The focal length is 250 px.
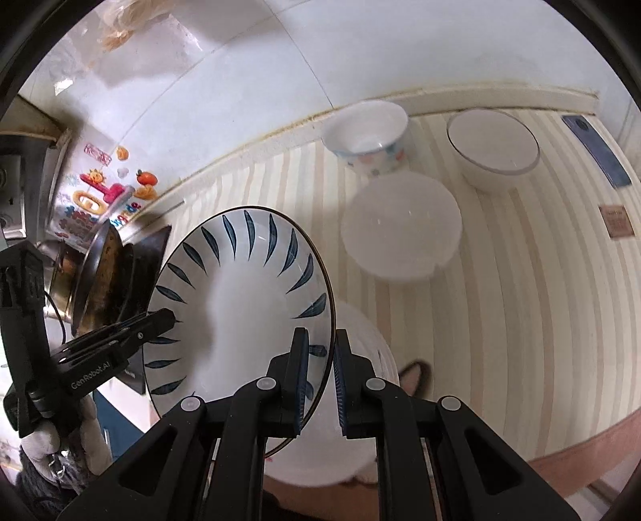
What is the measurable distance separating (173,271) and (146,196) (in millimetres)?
497

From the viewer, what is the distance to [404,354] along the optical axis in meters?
0.227

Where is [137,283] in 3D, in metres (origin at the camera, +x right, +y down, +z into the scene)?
(-0.421, 0.027, 0.465)

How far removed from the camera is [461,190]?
0.252 meters

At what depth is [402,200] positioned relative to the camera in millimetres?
233

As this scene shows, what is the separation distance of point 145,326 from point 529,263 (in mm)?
368

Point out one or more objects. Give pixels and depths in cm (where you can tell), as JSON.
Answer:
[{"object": "plain white bowl", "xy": [401, 229], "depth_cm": 24.4}, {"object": "pan", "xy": [96, 277]}, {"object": "grey-rimmed bowl", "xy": [493, 148], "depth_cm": 21.3}]

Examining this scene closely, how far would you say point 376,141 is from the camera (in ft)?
1.077

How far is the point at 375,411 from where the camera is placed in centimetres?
6.9

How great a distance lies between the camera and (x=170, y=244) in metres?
0.492

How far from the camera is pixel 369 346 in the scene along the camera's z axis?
0.668ft

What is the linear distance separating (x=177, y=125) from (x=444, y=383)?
21.45 inches

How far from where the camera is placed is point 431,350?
0.217 m

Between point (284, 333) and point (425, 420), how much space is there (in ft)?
0.357

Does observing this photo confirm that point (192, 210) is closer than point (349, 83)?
No

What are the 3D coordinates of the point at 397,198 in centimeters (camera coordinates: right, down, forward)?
(8.0, -7.4, 23.4)

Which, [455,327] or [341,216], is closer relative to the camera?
[455,327]
